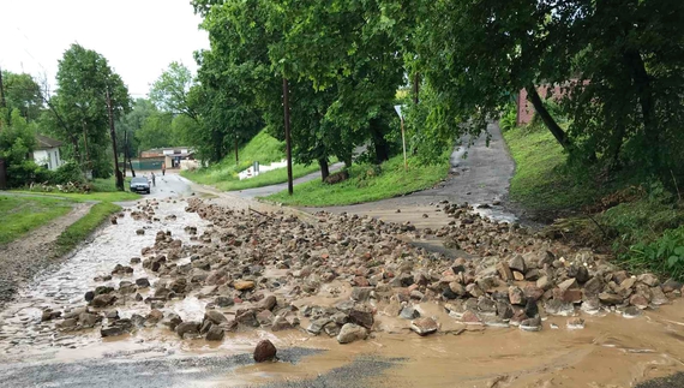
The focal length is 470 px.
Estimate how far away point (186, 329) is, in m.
5.625
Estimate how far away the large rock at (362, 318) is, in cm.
561.3
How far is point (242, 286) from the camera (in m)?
7.539
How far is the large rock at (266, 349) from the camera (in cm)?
476.2
